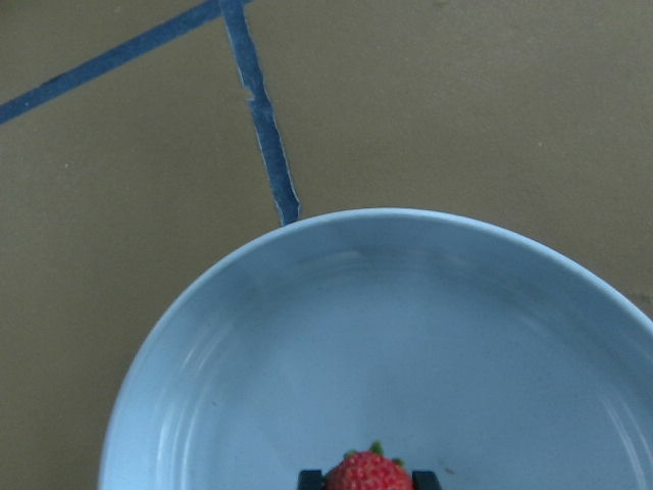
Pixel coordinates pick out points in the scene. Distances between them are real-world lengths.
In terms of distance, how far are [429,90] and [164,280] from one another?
0.132m

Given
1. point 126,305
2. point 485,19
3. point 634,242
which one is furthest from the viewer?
point 126,305

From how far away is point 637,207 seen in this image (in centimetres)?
15.4

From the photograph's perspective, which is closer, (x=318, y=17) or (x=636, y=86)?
(x=636, y=86)

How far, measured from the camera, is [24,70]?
0.231m

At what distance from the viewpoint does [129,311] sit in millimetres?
204

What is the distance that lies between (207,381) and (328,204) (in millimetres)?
83

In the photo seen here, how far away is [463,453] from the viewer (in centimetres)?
15.9

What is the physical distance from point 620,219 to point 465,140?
5.8 cm

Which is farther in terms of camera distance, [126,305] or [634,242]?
[126,305]

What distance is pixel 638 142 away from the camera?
157 millimetres

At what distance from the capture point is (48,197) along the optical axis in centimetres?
22.0

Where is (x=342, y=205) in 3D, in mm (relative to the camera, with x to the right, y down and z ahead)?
(6, -15, 182)

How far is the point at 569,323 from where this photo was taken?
14.4 centimetres

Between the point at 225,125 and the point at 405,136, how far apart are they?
2.98 inches

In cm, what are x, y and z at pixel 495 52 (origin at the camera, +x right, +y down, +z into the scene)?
(6.1, -7.0, 17.2)

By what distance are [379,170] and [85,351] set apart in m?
0.150

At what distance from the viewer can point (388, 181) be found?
17.8 cm

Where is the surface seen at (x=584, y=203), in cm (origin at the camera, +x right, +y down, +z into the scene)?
(8.6, -1.3, 15.9)

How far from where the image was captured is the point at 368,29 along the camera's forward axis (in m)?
0.186

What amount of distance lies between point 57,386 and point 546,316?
20.3cm

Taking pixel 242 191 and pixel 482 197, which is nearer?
pixel 482 197

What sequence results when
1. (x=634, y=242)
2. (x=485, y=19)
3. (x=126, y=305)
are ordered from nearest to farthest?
1. (x=634, y=242)
2. (x=485, y=19)
3. (x=126, y=305)
